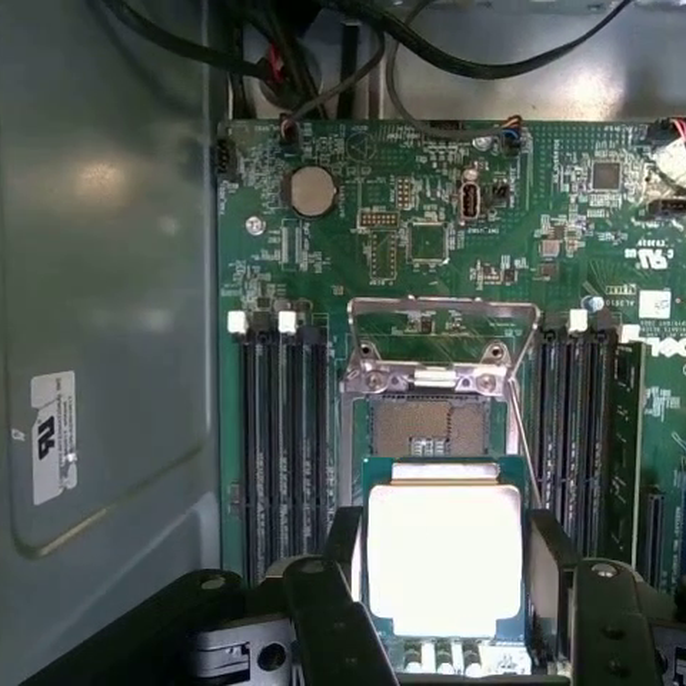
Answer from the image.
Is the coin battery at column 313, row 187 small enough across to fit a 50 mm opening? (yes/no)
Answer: Yes
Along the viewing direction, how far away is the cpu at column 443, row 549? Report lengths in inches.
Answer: 5.5
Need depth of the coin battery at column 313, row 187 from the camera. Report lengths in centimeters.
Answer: 23.3
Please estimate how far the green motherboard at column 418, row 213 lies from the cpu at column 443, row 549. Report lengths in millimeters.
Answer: 145
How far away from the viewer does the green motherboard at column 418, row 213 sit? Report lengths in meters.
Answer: 0.238
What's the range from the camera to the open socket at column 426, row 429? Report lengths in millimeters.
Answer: 238
